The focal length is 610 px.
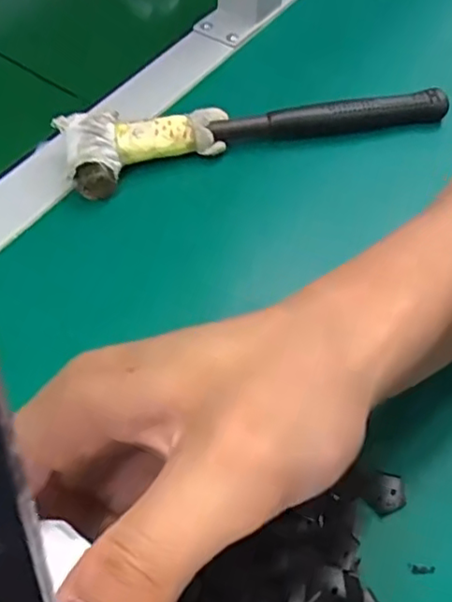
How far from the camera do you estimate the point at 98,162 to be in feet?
1.170

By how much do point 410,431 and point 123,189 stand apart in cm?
22.7

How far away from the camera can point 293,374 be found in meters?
0.154

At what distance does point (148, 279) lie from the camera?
428 mm

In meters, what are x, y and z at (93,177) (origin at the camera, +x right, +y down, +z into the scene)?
(-0.077, -0.072, 0.355)

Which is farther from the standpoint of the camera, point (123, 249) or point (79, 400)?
point (123, 249)

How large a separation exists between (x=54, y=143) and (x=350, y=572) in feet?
0.984

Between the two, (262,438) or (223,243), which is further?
(223,243)

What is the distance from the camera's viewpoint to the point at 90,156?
1.170ft

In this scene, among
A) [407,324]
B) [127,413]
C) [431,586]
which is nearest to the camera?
[127,413]

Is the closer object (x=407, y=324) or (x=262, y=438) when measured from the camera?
(x=262, y=438)

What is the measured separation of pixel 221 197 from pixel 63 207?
10.6 centimetres

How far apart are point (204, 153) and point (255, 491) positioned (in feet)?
0.954

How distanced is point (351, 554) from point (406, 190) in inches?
11.08

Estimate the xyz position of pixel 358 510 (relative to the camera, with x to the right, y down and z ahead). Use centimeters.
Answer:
(5.9, 9.3, 27.1)

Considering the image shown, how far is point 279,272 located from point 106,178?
16.2 cm

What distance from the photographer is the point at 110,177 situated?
0.358m

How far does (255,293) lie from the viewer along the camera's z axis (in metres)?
0.465

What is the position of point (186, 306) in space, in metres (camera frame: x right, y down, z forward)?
(-0.029, 0.004, 0.450)

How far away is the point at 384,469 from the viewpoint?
0.281 metres

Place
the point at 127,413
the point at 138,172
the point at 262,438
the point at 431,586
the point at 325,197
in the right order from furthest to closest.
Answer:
the point at 325,197 > the point at 138,172 > the point at 431,586 > the point at 127,413 > the point at 262,438

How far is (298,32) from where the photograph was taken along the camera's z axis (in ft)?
1.887

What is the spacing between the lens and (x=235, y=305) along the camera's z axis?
463mm
